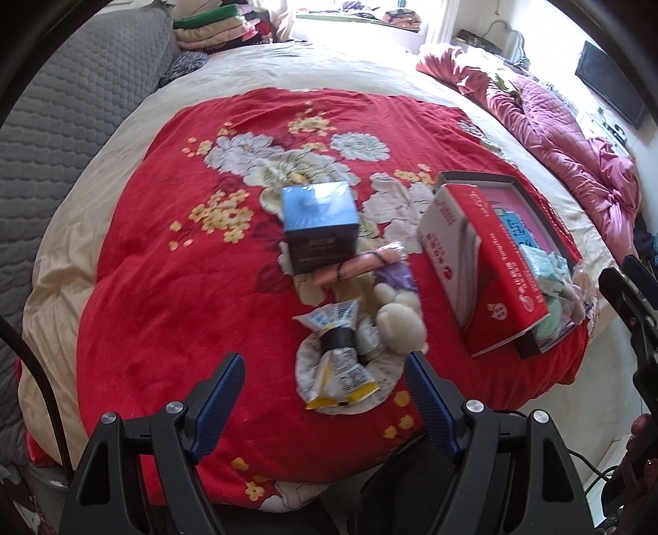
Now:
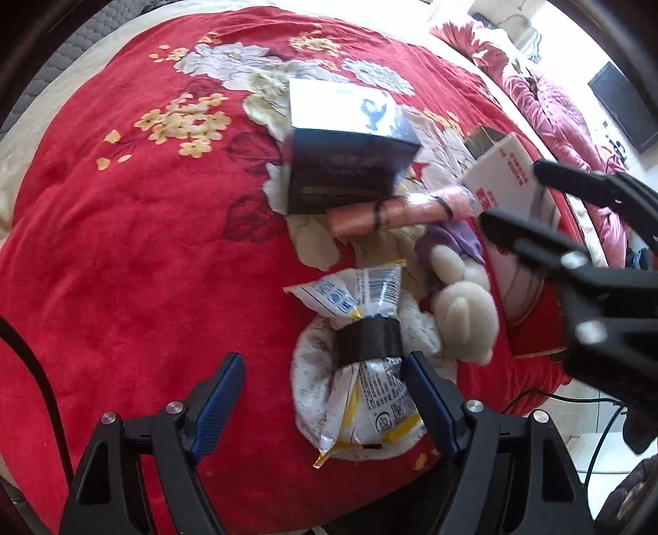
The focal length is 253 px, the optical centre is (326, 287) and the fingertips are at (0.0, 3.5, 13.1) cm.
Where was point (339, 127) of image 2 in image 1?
[310, 225]
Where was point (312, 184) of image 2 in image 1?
[303, 257]
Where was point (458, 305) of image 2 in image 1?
[381, 317]
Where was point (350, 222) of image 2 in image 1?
[323, 278]
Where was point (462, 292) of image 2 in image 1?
[384, 309]
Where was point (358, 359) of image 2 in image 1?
[328, 349]
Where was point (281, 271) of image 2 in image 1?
[290, 308]
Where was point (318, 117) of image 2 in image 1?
[298, 221]
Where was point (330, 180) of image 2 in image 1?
[313, 254]
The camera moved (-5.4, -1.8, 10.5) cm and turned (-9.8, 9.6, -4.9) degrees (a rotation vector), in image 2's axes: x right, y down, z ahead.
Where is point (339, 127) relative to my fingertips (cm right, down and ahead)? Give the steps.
In image 1: (310, 225)
Lens distortion: noticeable, but triangulation still works here
With the camera's turn undone = (310, 225) rotated by (9.8, -9.6, 4.9) degrees = (272, 171)
Parallax in x = 272 - 339 = -67 px
Pixels from centre = 272 - 326 = -54 px
Depth = (focal length × move right - pixels from centre × move ahead) / parallax = (253 × (-5.4) - (-54) × 10.5) / (-67) = (-1366.2 - (-567)) / (-67) = -799.2 / (-67) = 11.9 cm
Right of the camera ≈ 0.7 cm
Down from the camera ≈ -8.8 cm
Offset = (right, down, depth) - fingertips = (0.7, -8.8, 11.9) - (0.0, 3.5, 13.1) = (0.7, -12.3, -1.2) cm
Would closing now pinch that exact spot? no
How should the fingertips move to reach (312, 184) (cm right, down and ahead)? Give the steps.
In image 1: (303, 257)
Lens distortion: small
With the camera's turn undone = (303, 257) rotated by (9.8, -9.6, 4.9) degrees = (262, 206)
Parallax in x = 262 - 312 = -50 px
Pixels from centre = 262 - 326 = -64 px
Depth = (focal length × move right - pixels from centre × move ahead) / parallax = (253 × (-5.4) - (-64) × 10.5) / (-50) = (-1366.2 - (-672)) / (-50) = -694.2 / (-50) = 13.9 cm
Right of the camera ≈ -0.8 cm
Down from the camera ≈ -6.0 cm
Offset = (right, down, depth) - fingertips = (-0.8, -6.0, 13.9) - (0.0, 3.5, 13.1) = (-0.8, -9.5, 0.8) cm
Would closing now pinch that exact spot? no
